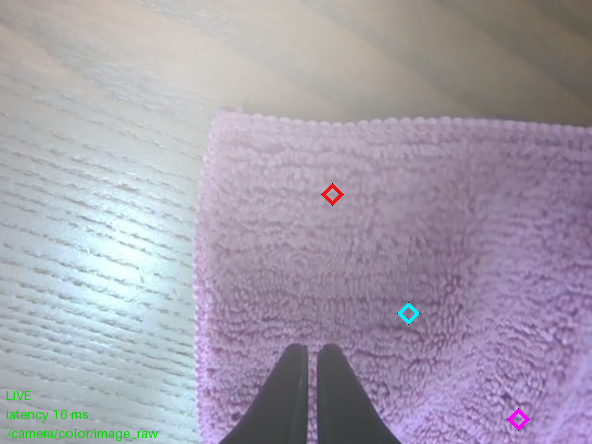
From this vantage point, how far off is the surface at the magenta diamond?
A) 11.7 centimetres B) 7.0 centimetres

A) 11.7 centimetres

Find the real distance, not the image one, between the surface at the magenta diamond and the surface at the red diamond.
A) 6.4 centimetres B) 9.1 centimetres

B) 9.1 centimetres

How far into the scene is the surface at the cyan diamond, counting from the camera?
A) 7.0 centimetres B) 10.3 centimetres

B) 10.3 centimetres

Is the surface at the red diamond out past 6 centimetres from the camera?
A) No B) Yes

B) Yes

